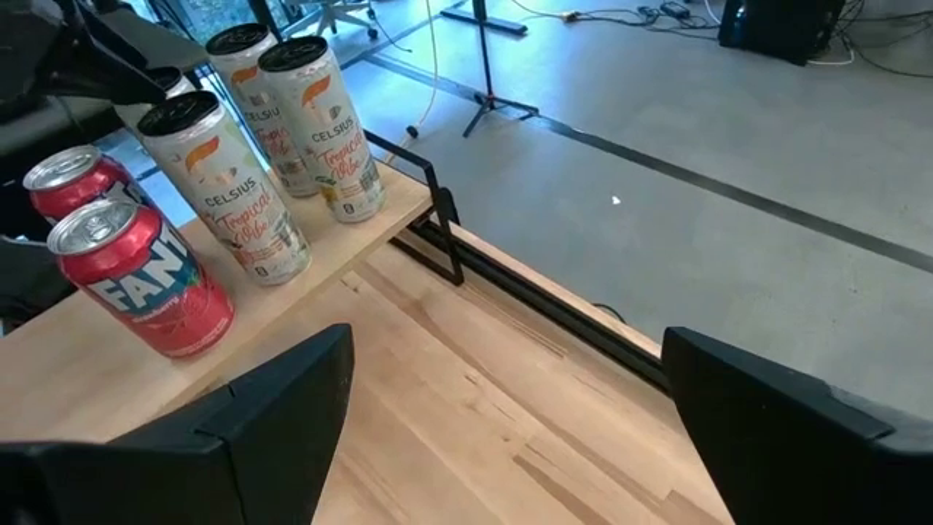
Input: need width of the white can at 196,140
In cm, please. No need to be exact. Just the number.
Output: 6
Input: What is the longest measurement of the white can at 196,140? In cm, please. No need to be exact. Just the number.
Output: 16
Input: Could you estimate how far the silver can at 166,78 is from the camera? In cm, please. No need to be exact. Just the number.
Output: 36
